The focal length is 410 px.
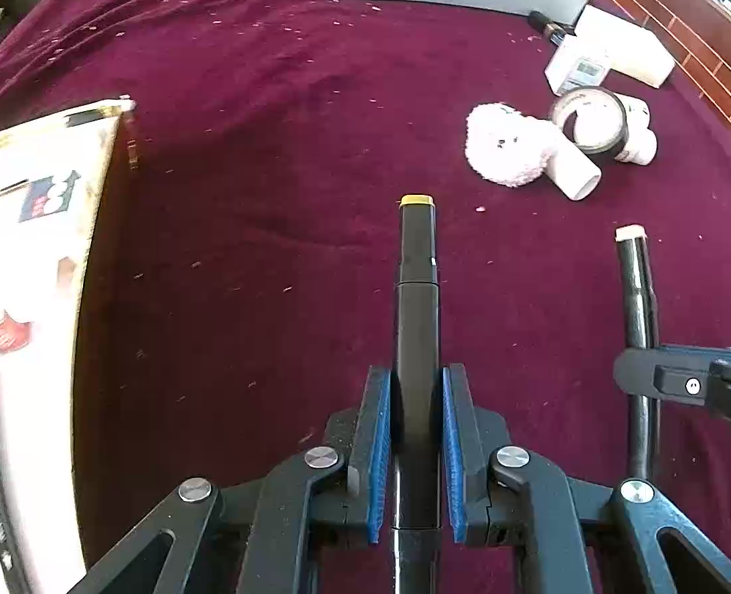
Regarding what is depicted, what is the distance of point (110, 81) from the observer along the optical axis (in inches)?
9.77

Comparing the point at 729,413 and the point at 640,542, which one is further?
the point at 729,413

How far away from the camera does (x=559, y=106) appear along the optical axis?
0.813 feet

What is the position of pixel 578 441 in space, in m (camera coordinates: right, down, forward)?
(0.098, 0.070, 0.166)

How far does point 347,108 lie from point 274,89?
5.4cm

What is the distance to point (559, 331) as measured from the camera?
7.53 inches

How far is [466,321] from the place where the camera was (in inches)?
7.47

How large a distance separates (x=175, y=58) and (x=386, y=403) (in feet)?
1.024

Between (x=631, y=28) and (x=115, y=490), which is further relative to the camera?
(x=631, y=28)

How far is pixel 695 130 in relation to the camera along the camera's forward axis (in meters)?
0.302

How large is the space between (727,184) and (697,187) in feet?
0.214

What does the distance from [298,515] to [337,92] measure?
0.259 metres

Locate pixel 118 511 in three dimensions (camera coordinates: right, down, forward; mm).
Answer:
(-108, 92, 135)

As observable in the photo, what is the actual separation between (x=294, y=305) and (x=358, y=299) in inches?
1.17

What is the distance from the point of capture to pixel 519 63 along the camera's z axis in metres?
0.300

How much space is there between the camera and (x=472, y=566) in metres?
0.140

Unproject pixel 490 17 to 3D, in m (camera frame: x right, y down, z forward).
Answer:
(0.121, -0.285, 0.336)

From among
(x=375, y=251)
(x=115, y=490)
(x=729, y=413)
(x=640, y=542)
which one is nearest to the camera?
(x=640, y=542)

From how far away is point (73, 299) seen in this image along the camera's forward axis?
0.452ft

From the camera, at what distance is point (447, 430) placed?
9.1 centimetres

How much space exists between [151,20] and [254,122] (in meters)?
0.214

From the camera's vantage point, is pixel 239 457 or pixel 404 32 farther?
pixel 404 32

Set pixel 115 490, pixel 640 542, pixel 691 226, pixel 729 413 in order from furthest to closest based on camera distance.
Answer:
pixel 691 226 → pixel 115 490 → pixel 729 413 → pixel 640 542
